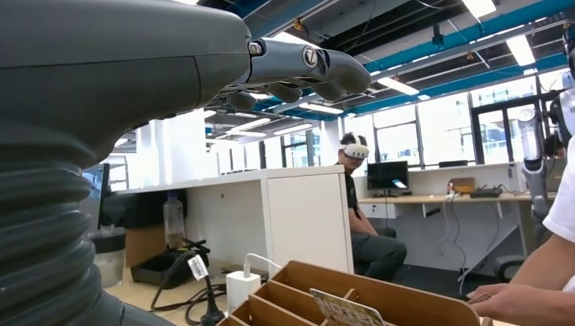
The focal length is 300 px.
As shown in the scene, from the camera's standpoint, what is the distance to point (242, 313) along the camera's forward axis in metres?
0.295

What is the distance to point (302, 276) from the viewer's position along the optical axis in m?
0.314

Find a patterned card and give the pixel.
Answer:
(345, 312)

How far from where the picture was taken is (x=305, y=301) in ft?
0.902

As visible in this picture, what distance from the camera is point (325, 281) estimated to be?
0.953 feet
